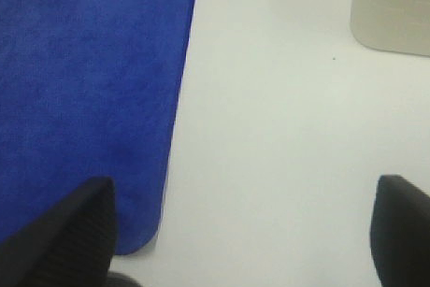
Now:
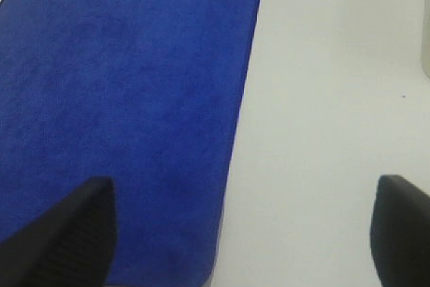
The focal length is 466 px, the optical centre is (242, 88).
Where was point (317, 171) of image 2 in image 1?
[255, 131]
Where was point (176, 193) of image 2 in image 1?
[121, 159]
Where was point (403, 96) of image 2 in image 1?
[334, 59]
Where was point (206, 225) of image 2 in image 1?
[151, 187]
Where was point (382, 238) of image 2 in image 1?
on the gripper
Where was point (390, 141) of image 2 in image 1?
[322, 101]
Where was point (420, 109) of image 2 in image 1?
[349, 70]
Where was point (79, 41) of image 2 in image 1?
[16, 12]
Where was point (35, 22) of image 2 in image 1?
out of view
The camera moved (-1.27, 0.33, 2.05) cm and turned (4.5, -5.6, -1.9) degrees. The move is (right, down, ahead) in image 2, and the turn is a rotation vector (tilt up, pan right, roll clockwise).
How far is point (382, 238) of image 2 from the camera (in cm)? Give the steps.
Match in image 1: it moves with the camera, so can't triangulate
Estimated depth ≈ 11.2 cm
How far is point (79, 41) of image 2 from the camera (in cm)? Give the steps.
Match in image 1: (16, 12)
Lens distortion: small
Without the rotation = (16, 12) rotated by (-4.5, 5.6, 1.9) degrees = (74, 45)
Parallax in x = 74 − 79 = -5 px, too small to triangulate
Estimated depth ≈ 54.4 cm
